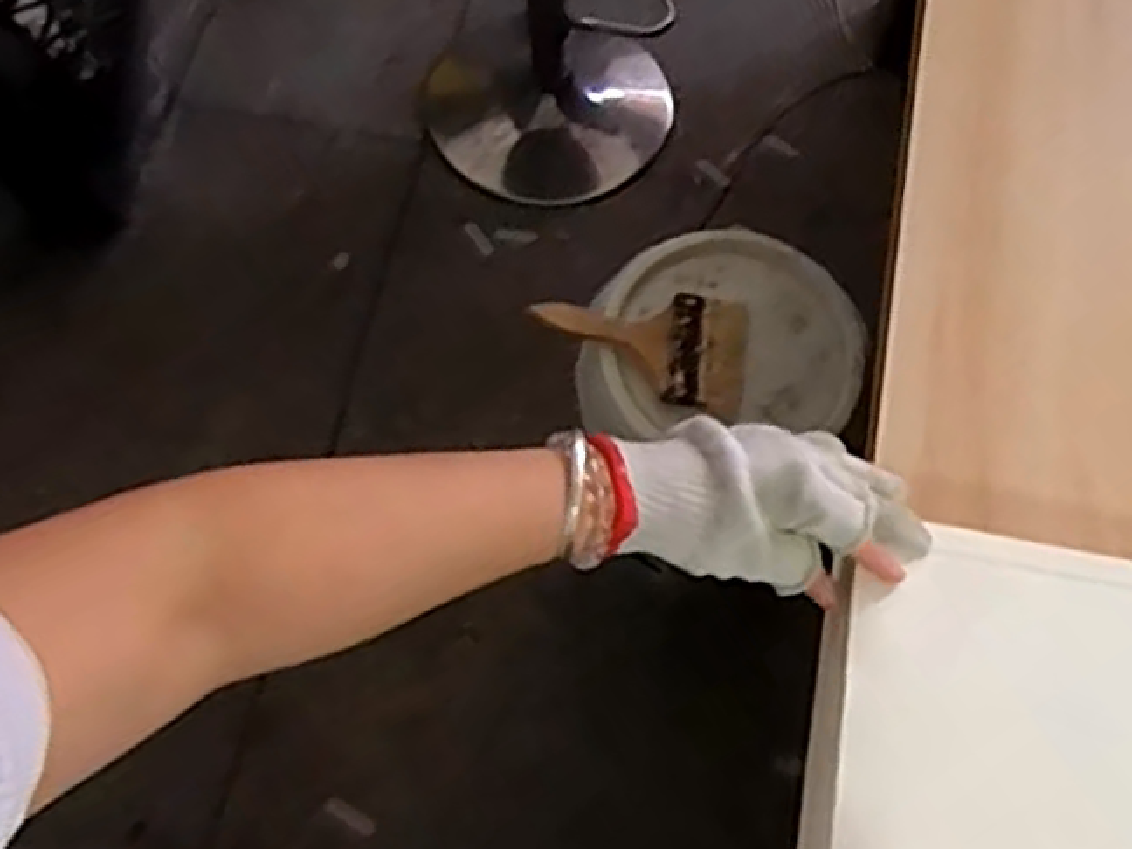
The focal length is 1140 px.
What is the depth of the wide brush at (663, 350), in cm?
103.0
